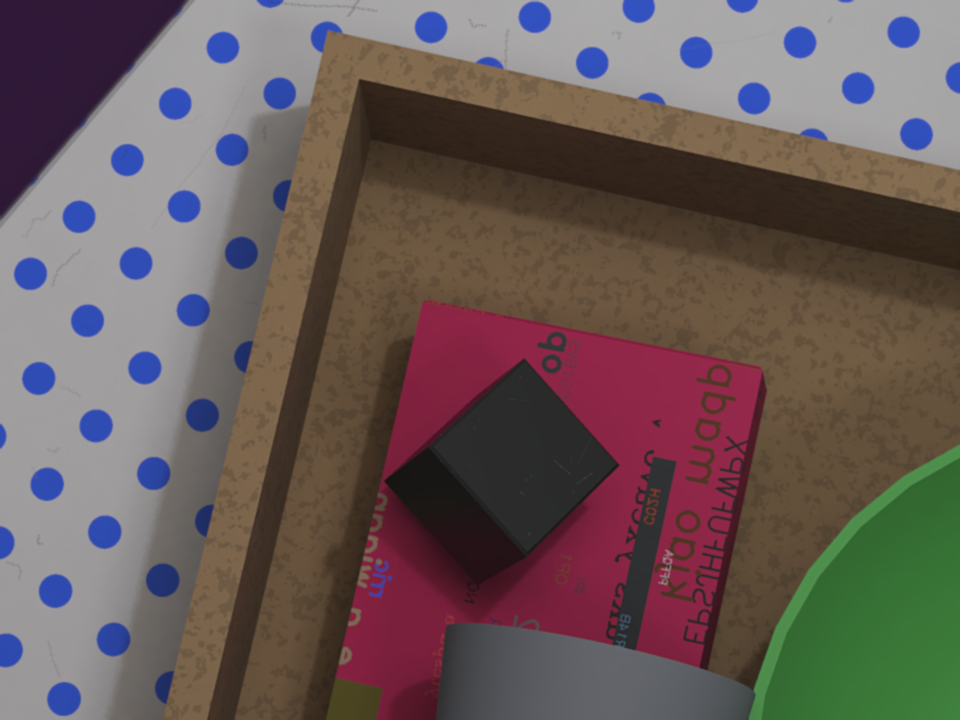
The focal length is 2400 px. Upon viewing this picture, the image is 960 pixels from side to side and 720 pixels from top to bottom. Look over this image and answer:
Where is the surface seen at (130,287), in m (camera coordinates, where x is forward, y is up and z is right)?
(0.674, 0.020, -0.098)

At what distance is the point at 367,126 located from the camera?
65.7cm

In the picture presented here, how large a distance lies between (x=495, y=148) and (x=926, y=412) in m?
0.141

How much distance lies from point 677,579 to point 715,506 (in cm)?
2.1

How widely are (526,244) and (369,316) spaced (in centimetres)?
4.8

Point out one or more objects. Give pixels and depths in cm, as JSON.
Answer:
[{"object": "cube", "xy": [502, 473], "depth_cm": 57.6}]

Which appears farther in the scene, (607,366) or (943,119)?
(943,119)

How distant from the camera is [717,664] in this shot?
0.659 m

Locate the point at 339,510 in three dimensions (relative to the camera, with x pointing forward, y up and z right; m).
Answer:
(0.664, -0.042, -0.039)

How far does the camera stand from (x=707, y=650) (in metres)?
0.627

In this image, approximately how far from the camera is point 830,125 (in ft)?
2.233

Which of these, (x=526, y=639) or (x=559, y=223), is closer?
(x=526, y=639)

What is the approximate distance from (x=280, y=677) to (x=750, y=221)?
0.595 ft

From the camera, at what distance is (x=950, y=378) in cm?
66.9

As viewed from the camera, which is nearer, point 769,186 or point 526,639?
point 526,639

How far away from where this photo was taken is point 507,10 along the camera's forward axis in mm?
685

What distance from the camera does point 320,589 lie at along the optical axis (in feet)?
2.170

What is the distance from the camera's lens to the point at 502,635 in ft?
1.793
